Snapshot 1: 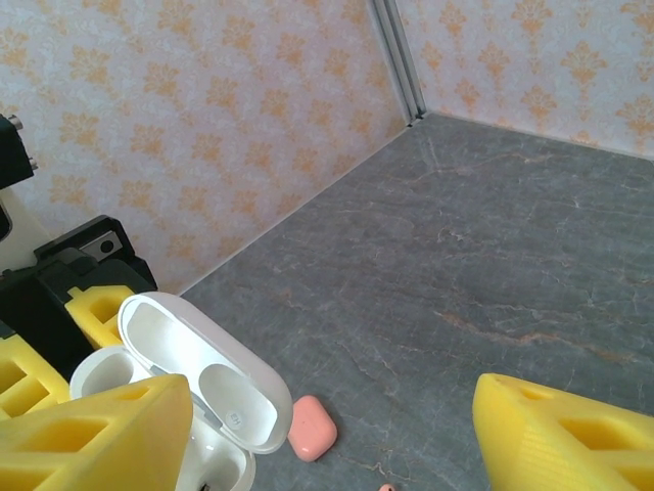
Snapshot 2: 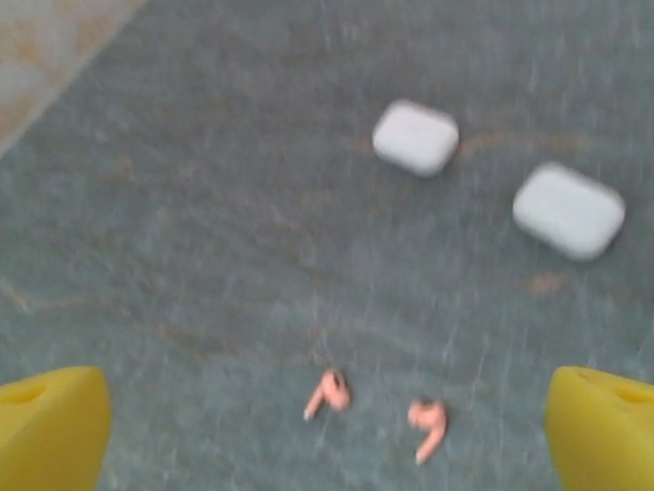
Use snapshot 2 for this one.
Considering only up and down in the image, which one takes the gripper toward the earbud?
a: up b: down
b
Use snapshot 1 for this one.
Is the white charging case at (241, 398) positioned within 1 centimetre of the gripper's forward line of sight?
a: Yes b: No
b
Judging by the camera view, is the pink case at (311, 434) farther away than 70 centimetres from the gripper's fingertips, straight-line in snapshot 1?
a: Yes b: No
b
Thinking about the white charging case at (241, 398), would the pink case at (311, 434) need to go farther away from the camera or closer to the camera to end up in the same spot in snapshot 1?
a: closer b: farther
a
